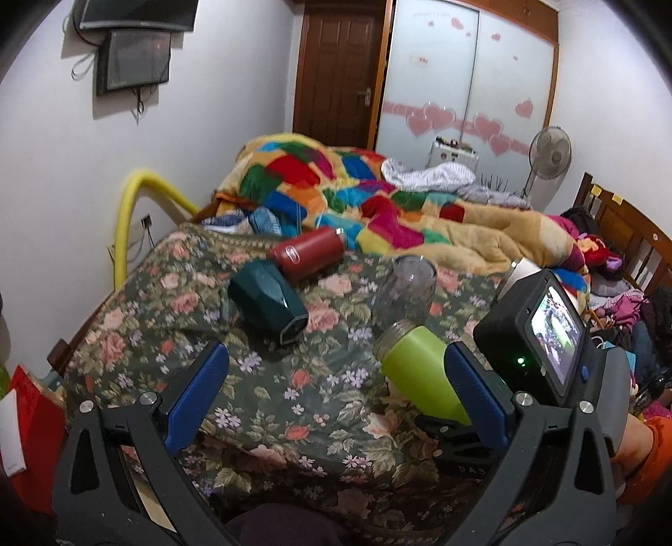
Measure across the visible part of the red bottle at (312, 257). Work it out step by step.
Actual span ≈ 5.8 cm
Endpoints: (301, 235), (319, 271)
Apparent span = √((319 - 301)² + (271 - 235)²) = 40 px
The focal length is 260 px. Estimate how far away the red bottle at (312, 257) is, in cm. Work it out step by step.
Distance = focal length × actual span / apparent span = 260 × 5.8 / 40 = 37.7 cm
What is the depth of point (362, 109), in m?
2.35
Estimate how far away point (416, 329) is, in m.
0.22
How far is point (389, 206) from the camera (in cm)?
73.0
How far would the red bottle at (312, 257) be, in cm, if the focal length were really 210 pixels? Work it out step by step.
Distance = focal length × actual span / apparent span = 210 × 5.8 / 40 = 30.4 cm
